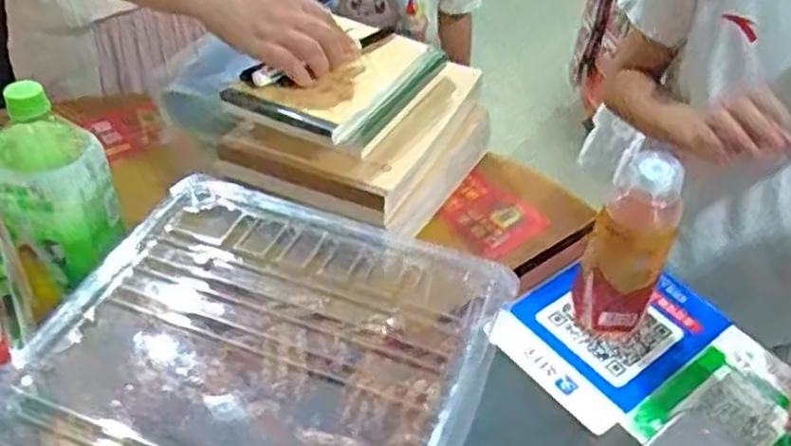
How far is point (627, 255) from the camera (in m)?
0.66
